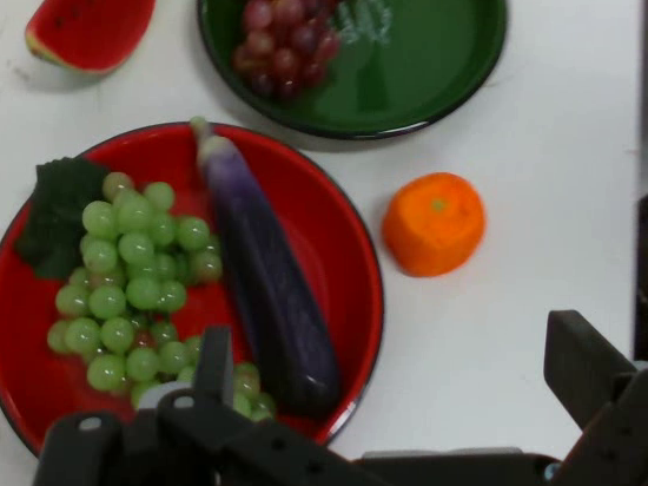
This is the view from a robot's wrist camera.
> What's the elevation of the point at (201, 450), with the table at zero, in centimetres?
about 32.3 cm
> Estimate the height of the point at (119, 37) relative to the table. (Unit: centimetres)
about 3.2 cm
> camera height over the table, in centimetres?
about 44.7 cm
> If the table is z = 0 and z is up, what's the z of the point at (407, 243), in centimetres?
about 3.4 cm
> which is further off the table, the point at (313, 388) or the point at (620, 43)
the point at (313, 388)
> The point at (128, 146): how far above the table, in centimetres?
about 3.5 cm
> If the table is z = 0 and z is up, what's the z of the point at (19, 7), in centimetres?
about 0.0 cm
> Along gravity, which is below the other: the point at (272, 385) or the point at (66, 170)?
the point at (272, 385)
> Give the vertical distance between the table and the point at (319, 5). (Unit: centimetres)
about 4.2 cm
